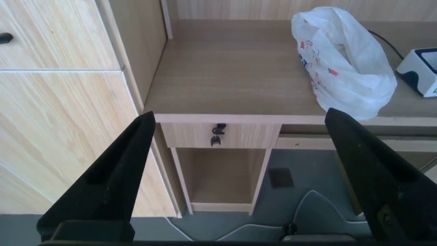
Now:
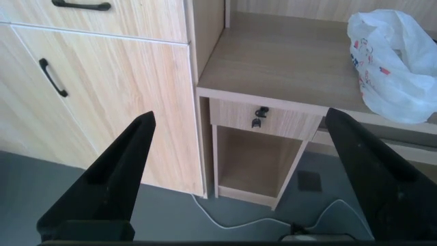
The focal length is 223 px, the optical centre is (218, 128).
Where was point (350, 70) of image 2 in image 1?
[301, 70]
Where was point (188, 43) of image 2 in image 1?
[121, 69]
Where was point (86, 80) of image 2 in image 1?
[7, 124]
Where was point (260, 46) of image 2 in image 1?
[208, 56]
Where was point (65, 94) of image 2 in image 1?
out of view
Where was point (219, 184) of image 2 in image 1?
[191, 201]
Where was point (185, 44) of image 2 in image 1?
[118, 71]
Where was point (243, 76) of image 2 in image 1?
[193, 92]
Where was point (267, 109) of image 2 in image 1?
[224, 125]
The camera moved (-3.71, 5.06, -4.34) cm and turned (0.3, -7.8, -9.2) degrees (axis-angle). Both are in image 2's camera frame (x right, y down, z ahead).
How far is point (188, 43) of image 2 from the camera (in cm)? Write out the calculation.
In image 1: (121, 69)
Lens distortion: small
Corrected for the turn = (121, 69) rotated by (-0.3, 7.8, 9.2) degrees = (165, 61)
Disparity in x = 165 - 188 = -23 px
Pixels from centre = 165 - 218 = -53 px
Depth = (focal length * move right - pixels from centre * move ahead) / disparity = (223 * (-3.71) - (-53) * (-4.34)) / (-23) = (-827.33 - 230.02) / (-23) = -1057.35 / (-23) = 46.0 cm
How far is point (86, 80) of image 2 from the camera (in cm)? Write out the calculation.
In image 1: (7, 124)
Lens distortion: small
Corrected for the turn = (7, 124) rotated by (-0.3, 7.8, 9.2) degrees = (61, 98)
Disparity in x = 61 - 86 = -25 px
Pixels from centre = 61 - 218 = -157 px
Depth = (focal length * move right - pixels from centre * move ahead) / disparity = (223 * (-3.71) - (-157) * (-4.34)) / (-25) = (-827.33 - 681.38) / (-25) = -1508.71 / (-25) = 60.3 cm
